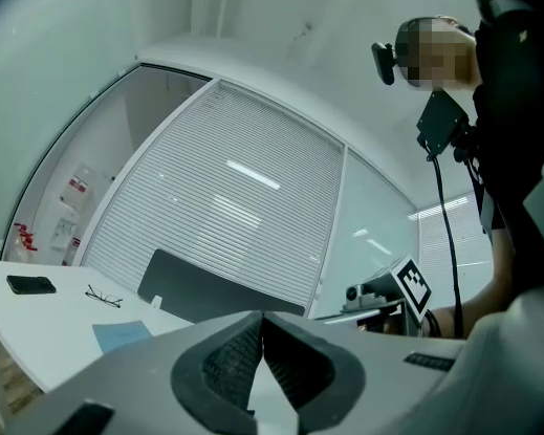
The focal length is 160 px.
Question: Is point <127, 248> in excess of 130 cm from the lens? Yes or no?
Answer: no

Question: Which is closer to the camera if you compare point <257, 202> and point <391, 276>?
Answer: point <391, 276>

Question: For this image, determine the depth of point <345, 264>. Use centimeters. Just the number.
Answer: 95.5

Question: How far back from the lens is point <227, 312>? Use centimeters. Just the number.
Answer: 60.6

